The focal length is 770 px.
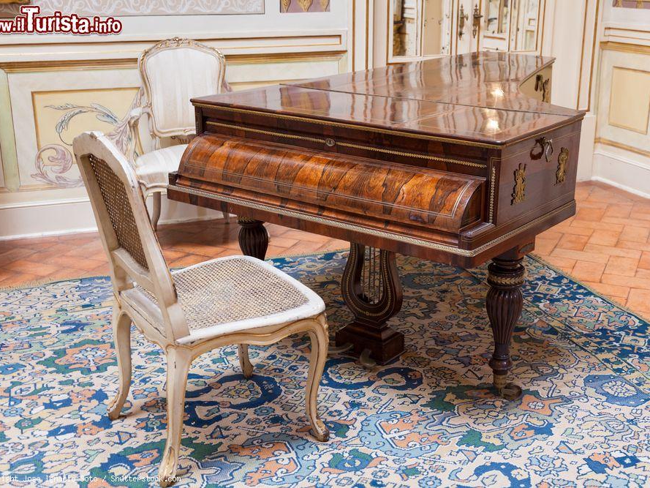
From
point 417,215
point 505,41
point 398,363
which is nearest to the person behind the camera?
point 417,215

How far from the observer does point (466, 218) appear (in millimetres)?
2310

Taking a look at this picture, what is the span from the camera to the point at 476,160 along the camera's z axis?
92.6 inches

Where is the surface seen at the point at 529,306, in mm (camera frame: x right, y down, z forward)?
(970, 294, 3654)

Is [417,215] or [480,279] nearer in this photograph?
[417,215]

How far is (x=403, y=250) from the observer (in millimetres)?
2403

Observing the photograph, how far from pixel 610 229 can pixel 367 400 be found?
264cm

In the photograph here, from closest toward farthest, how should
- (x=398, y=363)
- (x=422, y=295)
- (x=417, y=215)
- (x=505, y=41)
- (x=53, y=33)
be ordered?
(x=417, y=215)
(x=398, y=363)
(x=422, y=295)
(x=53, y=33)
(x=505, y=41)

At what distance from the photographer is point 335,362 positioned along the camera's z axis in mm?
3125

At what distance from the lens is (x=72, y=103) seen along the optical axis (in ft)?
15.2

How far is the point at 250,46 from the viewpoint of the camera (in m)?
4.87

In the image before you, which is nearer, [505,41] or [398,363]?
[398,363]

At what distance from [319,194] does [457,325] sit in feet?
3.85

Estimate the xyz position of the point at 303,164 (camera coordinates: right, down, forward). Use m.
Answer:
(-0.08, -0.27, 2.69)

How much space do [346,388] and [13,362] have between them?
4.46 feet

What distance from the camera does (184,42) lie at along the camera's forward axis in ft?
15.2

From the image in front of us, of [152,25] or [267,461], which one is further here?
[152,25]

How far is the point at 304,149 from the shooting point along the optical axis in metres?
2.76

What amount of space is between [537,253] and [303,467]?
7.97 feet

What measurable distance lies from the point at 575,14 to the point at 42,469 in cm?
490

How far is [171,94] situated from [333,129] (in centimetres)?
222

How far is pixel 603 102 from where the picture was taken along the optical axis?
5.92m

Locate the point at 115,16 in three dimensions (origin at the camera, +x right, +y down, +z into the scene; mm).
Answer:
(-1229, -1332, 4560)
